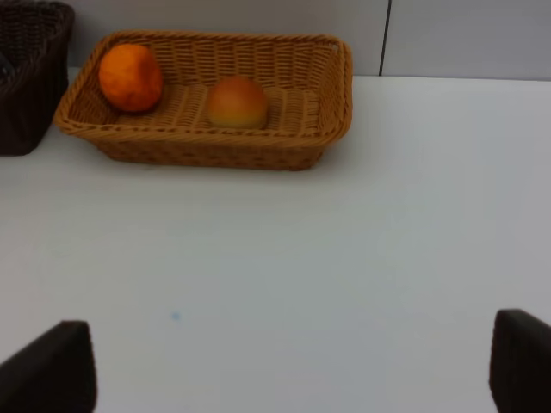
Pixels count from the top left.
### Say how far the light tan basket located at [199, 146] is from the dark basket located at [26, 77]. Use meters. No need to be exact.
0.19m

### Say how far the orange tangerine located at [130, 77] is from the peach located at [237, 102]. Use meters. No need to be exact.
0.12m

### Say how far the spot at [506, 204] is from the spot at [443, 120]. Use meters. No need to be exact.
0.14m

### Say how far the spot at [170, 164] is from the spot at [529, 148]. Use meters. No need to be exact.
0.38m

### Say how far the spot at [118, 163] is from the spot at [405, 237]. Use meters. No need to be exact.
0.31m

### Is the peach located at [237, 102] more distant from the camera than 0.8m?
no

